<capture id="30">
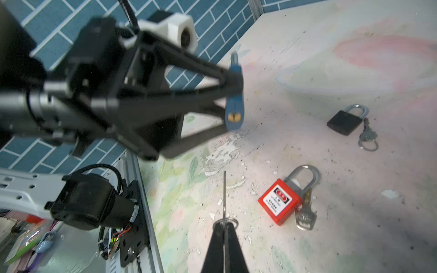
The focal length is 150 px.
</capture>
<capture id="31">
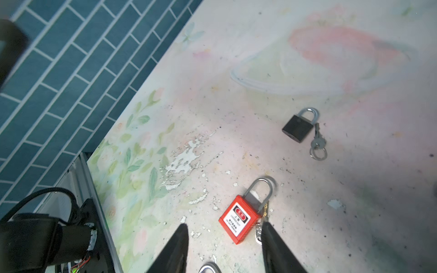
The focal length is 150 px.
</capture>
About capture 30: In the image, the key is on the right.
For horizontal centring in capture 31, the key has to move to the left.
